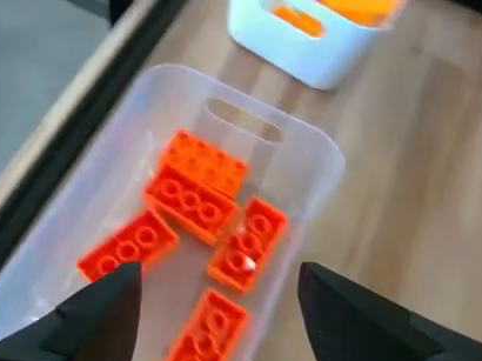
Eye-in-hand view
Question: Give the horizontal offset in the image from the fingertips to the orange block near x=203, y=346. Report lengths in cm.
Answer: 0.3 centimeters to the left.

Question: Where is the red block near x=201, y=209 left-right relative to the gripper fingers, and how far, in cm?
Answer: 0.4 centimeters to the left.

Question: please estimate depth for the orange block near x=203, y=346
Report lengths in cm.
Answer: 23.8 centimeters.

Question: Find how much the orange block near x=203, y=346 is above or below the end effector axis, per the wrist camera. Report lengths in cm.
Answer: 10.3 centimeters down.

